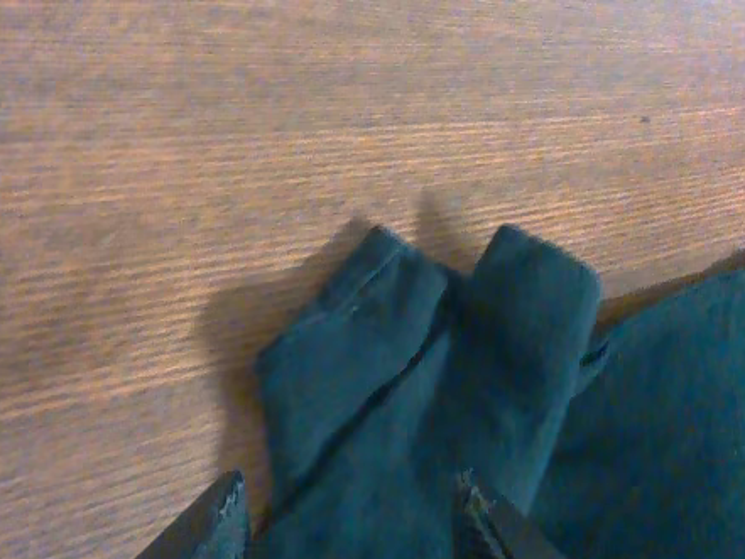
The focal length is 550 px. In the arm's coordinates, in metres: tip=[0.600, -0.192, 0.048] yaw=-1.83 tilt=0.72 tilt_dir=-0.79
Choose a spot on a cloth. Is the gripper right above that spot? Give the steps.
Cloth: pixel (712, 492)
Where the gripper would land: (276, 465)
Offset right in the picture ≈ 0.170 m
Offset up in the picture ≈ -0.018 m
Picture right, in the arm's axes = (cos(yaw), sin(yaw)) = (cos(-1.83), sin(-1.83)) = (-0.256, -0.967)
Picture up, in the arm's axes = (-sin(yaw), cos(yaw)) = (0.967, -0.256)
Move = offset right * picture right + offset up * picture up = 0.170 * (-0.256, -0.967) + (-0.018) * (0.967, -0.256) = (-0.061, -0.160) m
Target = tip + move = (0.600, -0.192) + (-0.061, -0.160) = (0.539, -0.352) m
Length of the move = sqrt((-0.061)^2 + (-0.160)^2) = 0.171 m
Lined up (within 0.02 m)? 0.171 >= 0.02, so no
